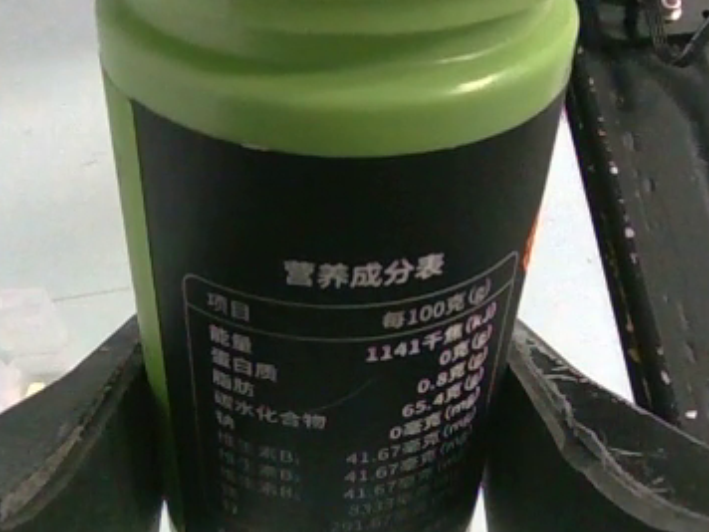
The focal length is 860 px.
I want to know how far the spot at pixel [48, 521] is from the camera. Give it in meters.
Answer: 0.076 metres
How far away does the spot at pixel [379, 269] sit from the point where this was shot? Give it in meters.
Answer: 0.083 metres
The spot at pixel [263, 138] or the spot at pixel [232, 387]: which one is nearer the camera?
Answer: the spot at pixel [263, 138]
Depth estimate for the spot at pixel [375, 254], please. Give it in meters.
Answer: 0.081 metres
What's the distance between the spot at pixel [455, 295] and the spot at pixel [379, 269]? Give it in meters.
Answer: 0.010 metres
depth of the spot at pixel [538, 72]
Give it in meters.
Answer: 0.077 metres
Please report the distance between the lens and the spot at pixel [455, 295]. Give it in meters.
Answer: 0.089 metres
